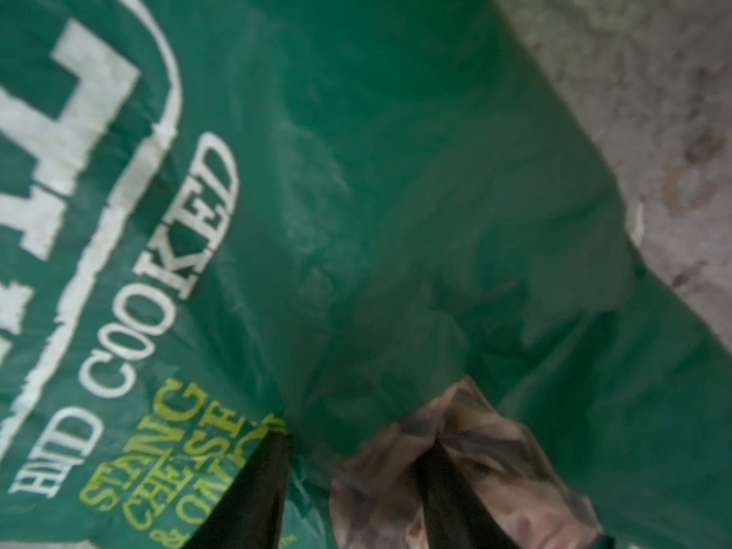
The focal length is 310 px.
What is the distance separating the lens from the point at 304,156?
0.208 ft

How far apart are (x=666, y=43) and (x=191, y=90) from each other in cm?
9.5

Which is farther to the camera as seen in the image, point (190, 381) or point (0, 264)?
point (190, 381)

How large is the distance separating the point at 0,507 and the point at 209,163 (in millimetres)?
120

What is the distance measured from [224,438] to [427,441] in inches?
2.29

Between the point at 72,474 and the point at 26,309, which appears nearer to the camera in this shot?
the point at 26,309

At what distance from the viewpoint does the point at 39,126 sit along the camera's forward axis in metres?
0.052

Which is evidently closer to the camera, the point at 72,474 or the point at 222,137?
the point at 222,137

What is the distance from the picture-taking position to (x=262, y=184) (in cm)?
6.3

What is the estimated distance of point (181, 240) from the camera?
0.065 meters

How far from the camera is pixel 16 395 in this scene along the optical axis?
0.071m

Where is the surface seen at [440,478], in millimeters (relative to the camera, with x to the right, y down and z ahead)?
(17, 45, 73)

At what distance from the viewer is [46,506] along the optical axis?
0.092 m

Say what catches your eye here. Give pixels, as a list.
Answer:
- dark green bag (358, 189)

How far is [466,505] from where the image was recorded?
6.5 centimetres

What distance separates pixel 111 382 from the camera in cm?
7.7

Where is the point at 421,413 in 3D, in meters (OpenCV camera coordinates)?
(0.015, 0.036, 0.085)
